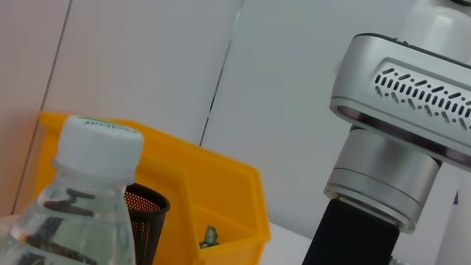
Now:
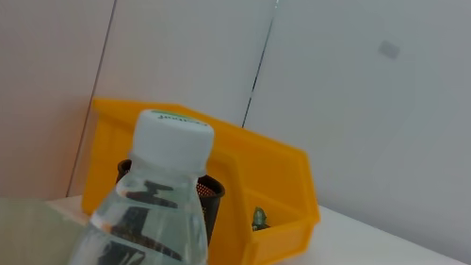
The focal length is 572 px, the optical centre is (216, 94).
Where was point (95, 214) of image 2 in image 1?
[15, 225]
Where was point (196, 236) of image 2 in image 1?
[123, 247]
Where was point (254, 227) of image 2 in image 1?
[204, 245]
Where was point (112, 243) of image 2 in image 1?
[29, 255]
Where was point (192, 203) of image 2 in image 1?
[120, 212]
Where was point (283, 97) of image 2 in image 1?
[240, 115]
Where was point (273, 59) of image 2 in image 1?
[231, 78]
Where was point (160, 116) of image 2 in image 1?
[86, 122]
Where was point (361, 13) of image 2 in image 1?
[317, 34]
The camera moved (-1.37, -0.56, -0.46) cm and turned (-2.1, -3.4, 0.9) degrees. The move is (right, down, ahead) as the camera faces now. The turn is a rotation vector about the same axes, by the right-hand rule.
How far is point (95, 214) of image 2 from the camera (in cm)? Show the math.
Same point in image 1: (15, 225)
Lens distortion: small
With the camera's turn undone = (15, 225) rotated by (2.1, 3.4, -0.9) degrees = (56, 204)
Shift in x = 56 - 95 = -39 px
Pixels from centre = 56 - 216 = -160 px
Depth = (focal length · move right - pixels from centre · move ahead) / shift = (572 · (-1.37) - (-160) · (-0.46)) / (-39) = (-783.64 - 73.6) / (-39) = -857.24 / (-39) = 22.0 cm
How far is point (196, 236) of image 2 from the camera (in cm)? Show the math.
Same point in image 1: (123, 247)
Lens distortion: small
With the camera's turn undone = (123, 247) rotated by (2.1, 3.4, -0.9) degrees = (160, 225)
Shift in x = 160 - 196 = -36 px
Pixels from centre = 160 - 216 = -56 px
Depth = (focal length · move right - pixels from centre · move ahead) / shift = (572 · (-1.37) - (-56) · (-0.46)) / (-36) = (-783.64 - 25.76) / (-36) = -809.4 / (-36) = 22.5 cm
